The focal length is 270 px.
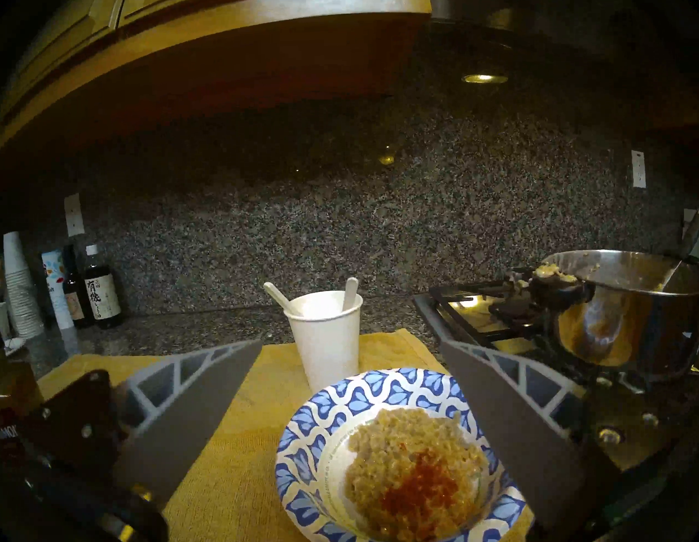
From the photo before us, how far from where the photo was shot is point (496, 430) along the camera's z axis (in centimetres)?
7.3

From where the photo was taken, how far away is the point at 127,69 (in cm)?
29.2

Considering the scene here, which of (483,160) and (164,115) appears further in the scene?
(483,160)

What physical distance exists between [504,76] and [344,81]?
0.396 metres

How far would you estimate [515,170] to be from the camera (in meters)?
0.594

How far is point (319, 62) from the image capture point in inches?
15.62

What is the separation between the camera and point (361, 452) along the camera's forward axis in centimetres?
20.9

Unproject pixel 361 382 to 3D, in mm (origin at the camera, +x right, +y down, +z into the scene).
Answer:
(12, 110, 257)

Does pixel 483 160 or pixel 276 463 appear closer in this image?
pixel 276 463

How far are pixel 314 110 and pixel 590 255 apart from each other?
0.573 meters

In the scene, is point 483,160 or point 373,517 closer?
point 373,517

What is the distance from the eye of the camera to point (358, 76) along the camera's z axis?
1.504ft

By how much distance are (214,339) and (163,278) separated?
27.6 centimetres

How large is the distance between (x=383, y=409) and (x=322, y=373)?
0.075 meters

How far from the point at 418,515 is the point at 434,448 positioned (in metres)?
0.054

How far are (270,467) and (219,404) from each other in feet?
0.582

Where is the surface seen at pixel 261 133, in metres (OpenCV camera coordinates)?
(-0.193, -0.303, 0.563)

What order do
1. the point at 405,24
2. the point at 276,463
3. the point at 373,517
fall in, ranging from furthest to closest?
the point at 405,24 → the point at 276,463 → the point at 373,517

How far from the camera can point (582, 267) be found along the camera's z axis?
31.7cm

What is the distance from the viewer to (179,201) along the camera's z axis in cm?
58.6

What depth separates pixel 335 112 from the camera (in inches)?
22.00

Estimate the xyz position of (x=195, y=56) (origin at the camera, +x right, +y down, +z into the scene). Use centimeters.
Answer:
(-22.0, -30.7, 31.8)

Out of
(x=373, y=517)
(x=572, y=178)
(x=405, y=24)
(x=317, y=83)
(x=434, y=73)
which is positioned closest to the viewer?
(x=373, y=517)
